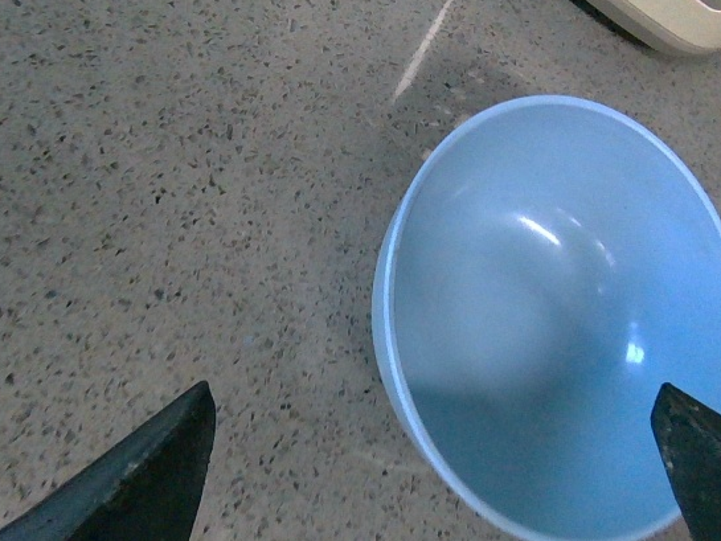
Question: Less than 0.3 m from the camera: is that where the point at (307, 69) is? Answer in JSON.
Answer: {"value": true}

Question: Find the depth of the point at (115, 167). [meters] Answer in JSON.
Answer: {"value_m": 0.174}

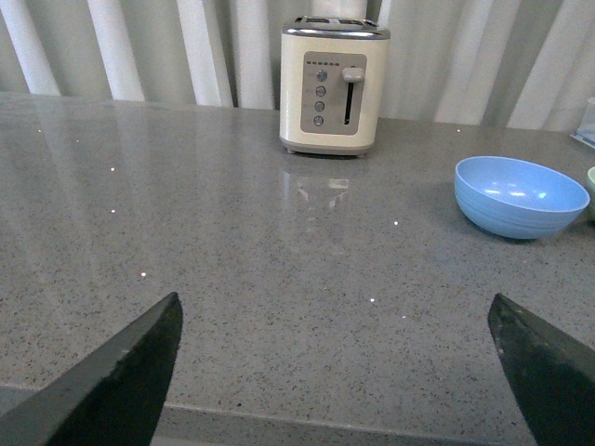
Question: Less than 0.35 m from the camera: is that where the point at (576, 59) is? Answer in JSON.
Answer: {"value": false}

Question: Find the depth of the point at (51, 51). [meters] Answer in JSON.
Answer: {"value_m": 0.833}

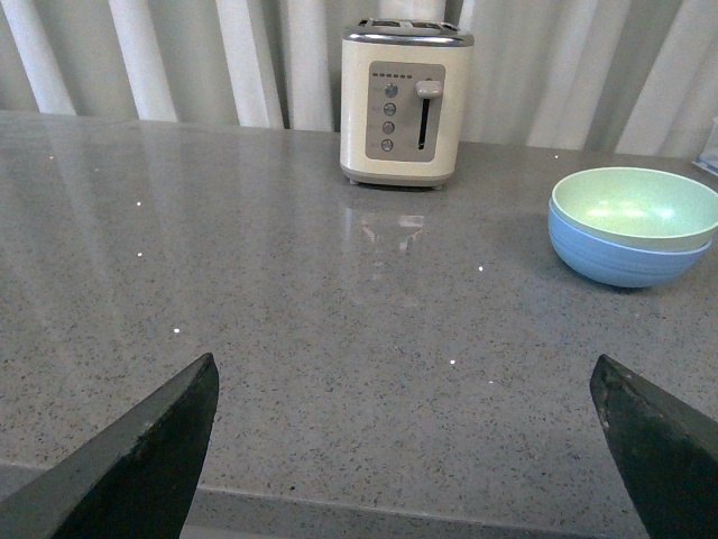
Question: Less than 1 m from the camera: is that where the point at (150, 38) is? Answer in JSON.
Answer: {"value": true}

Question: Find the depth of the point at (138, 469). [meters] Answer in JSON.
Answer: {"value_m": 0.069}

